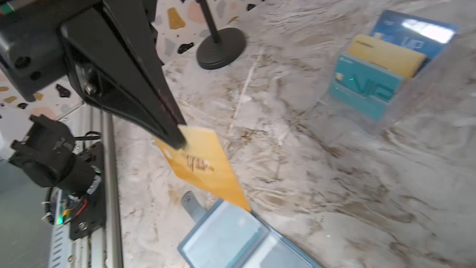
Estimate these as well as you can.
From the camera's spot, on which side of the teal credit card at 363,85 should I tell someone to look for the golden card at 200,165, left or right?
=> left
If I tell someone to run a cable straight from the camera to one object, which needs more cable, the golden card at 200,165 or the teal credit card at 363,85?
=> the teal credit card
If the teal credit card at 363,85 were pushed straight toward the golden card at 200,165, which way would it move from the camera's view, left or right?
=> left
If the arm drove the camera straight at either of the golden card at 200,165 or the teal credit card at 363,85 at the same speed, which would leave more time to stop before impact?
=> the teal credit card
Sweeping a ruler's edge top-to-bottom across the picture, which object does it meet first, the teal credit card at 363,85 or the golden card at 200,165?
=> the teal credit card
